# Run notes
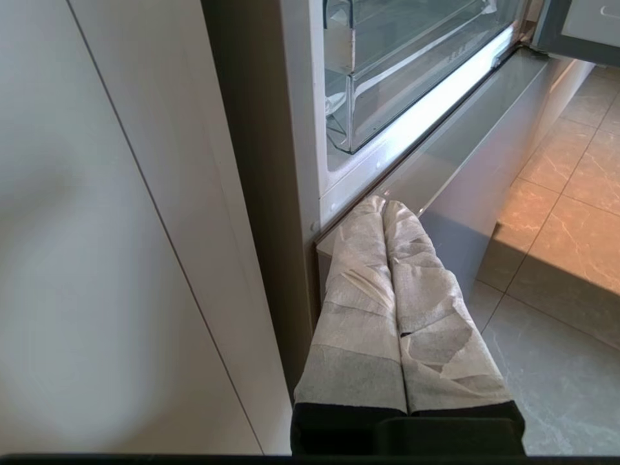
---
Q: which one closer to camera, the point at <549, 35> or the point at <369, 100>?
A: point at <369, 100>
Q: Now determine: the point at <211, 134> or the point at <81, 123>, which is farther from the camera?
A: point at <211, 134>
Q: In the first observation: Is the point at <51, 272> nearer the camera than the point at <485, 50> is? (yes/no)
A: Yes.
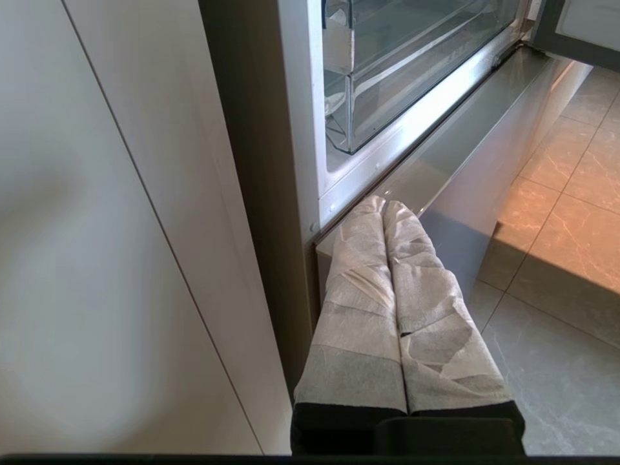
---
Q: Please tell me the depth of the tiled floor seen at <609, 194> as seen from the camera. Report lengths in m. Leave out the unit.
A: 1.619
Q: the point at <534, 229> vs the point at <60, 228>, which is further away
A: point at <534, 229>
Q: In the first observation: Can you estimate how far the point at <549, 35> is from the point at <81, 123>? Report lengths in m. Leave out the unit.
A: 0.703
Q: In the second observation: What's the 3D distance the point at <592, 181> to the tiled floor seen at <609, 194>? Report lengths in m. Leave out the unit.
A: 0.088
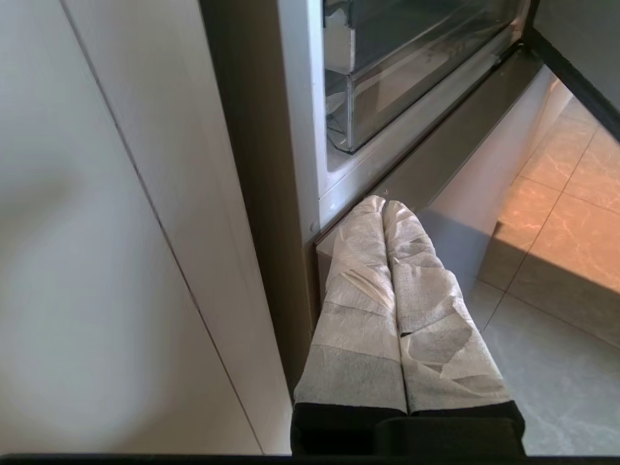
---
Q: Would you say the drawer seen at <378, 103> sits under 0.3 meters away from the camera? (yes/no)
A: No.
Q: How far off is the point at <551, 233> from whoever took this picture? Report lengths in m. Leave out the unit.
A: 1.490
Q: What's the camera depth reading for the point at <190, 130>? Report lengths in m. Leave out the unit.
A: 0.264
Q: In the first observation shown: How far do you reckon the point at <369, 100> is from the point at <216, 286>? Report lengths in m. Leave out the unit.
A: 0.237
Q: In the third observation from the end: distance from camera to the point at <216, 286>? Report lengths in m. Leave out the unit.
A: 0.356
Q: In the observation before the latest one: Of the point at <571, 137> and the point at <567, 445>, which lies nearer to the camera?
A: point at <567, 445>
